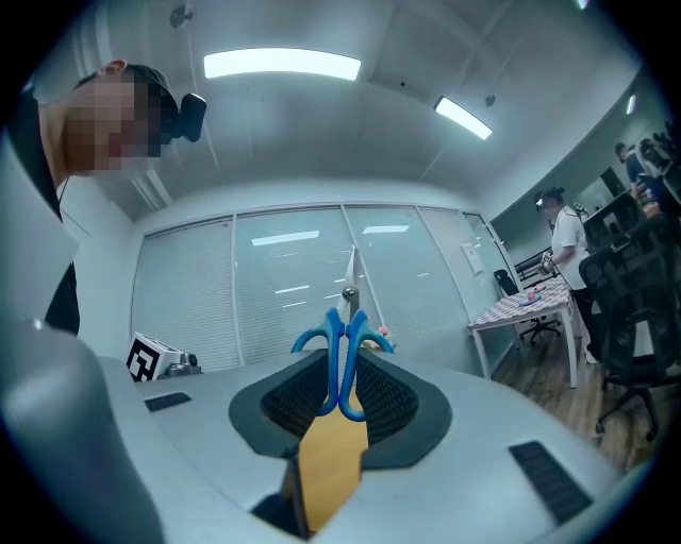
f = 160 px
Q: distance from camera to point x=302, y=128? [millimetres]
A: around 1681 mm
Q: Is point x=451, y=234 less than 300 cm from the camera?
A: yes
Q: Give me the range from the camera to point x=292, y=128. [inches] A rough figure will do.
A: around 65 in
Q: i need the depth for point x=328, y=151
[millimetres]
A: around 2052 mm
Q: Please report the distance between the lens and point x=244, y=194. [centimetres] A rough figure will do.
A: around 143 cm
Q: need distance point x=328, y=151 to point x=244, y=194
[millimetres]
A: around 1420 mm
